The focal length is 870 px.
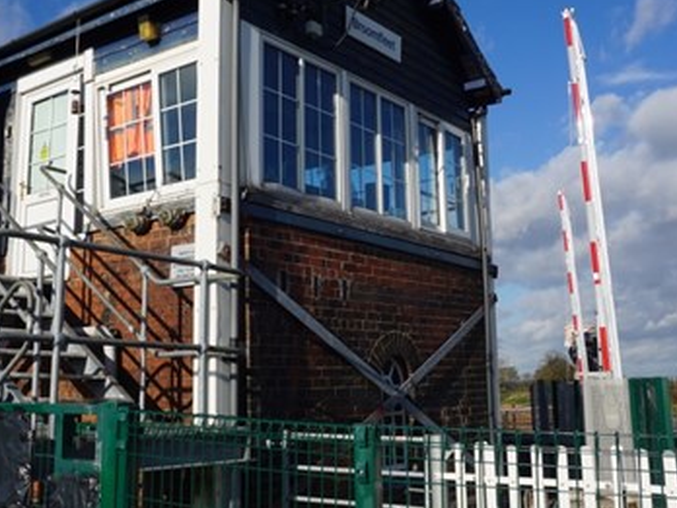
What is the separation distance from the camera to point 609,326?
32.7ft

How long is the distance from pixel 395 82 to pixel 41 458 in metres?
7.56

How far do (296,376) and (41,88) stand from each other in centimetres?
451

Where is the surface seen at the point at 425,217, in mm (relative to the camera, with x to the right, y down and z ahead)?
(1099, -478, 11167)

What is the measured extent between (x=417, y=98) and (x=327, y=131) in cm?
210

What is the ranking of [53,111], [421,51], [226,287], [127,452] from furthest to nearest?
[421,51] → [53,111] → [226,287] → [127,452]

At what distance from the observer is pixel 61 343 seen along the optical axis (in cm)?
615

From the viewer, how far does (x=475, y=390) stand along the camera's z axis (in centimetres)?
1153

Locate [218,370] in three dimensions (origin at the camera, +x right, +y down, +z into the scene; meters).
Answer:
(-1.05, 1.02, 7.59)

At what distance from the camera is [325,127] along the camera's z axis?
9.56 meters

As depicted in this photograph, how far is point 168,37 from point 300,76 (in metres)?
1.49

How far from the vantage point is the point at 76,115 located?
9.12 m

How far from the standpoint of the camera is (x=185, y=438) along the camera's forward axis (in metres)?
4.30

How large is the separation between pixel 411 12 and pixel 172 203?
4.95m

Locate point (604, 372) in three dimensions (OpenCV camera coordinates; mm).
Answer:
(2867, 1278, 9667)

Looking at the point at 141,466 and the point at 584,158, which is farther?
the point at 584,158

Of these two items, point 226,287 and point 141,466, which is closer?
point 141,466

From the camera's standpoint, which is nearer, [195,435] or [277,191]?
[195,435]

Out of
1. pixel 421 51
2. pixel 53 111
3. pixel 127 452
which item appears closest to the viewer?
pixel 127 452

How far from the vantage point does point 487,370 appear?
11.9 m

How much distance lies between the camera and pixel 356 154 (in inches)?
395

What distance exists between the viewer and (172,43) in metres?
8.49

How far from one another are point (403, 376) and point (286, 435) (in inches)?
259
